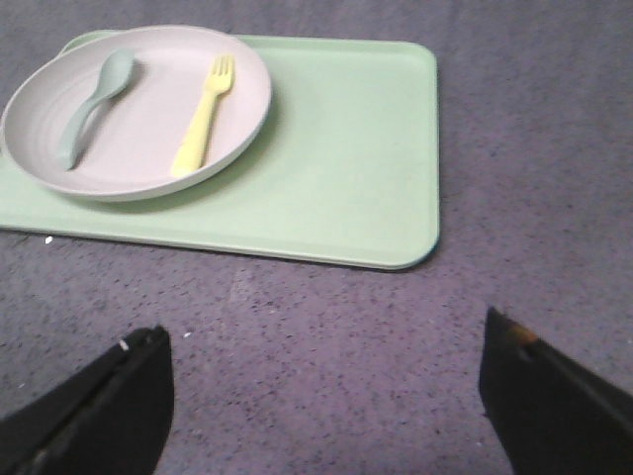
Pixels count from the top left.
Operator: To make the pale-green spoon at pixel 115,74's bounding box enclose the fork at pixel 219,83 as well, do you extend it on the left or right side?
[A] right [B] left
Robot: [A]
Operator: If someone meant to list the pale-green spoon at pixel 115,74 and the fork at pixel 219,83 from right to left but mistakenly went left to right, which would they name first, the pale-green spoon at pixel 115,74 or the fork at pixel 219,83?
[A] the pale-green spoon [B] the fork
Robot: [A]
